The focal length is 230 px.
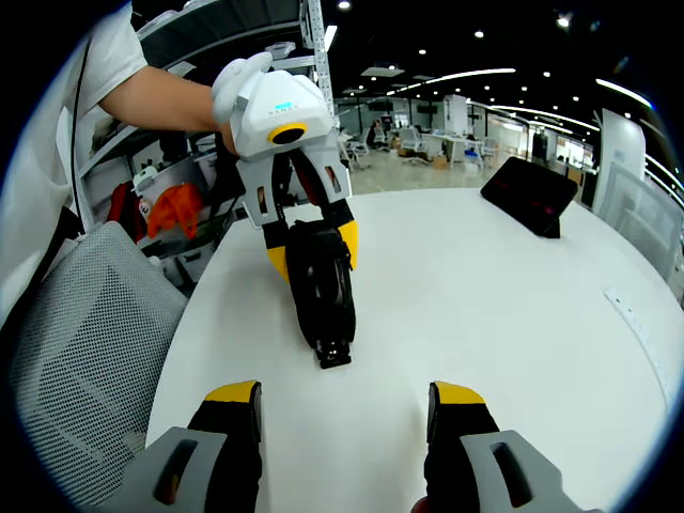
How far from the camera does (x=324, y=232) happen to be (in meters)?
0.167

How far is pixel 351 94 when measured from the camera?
4340mm

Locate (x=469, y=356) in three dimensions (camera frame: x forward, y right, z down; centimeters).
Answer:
(16.0, 10.5, 7.2)

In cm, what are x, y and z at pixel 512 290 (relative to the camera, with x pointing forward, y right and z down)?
(21.0, 19.4, 2.2)

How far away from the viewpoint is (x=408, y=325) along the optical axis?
0.648ft

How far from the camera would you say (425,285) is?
237 millimetres

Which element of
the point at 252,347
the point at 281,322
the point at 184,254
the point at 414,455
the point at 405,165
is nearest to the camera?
the point at 414,455

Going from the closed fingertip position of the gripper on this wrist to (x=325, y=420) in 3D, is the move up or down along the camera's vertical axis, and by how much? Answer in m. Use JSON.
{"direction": "down", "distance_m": 0.044}

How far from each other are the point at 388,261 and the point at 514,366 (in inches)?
7.58

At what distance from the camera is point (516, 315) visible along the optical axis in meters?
0.181

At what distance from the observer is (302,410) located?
0.142 meters

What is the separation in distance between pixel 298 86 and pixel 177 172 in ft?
3.827

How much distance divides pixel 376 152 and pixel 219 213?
4405 millimetres

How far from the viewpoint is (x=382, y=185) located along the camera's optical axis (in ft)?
9.544

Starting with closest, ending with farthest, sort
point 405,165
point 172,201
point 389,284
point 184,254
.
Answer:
1. point 389,284
2. point 172,201
3. point 184,254
4. point 405,165

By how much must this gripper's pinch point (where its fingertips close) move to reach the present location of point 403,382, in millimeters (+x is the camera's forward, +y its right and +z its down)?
(28, 40, 23)

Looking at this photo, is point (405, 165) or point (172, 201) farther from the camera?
point (405, 165)

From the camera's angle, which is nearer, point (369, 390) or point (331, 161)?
point (369, 390)

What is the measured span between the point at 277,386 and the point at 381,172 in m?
3.751

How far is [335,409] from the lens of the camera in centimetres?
14.1

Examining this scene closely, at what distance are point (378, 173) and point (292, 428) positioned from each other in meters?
3.744

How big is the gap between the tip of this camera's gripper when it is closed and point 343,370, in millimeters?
47

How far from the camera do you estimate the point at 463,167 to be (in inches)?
139.10

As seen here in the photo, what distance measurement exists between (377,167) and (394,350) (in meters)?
4.077

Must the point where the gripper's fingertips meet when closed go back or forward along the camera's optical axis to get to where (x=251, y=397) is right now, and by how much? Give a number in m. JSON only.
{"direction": "back", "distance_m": 0.041}

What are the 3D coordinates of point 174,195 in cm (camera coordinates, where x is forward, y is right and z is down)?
(77.8, -77.9, -34.8)

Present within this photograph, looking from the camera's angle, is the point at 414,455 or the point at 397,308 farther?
the point at 397,308
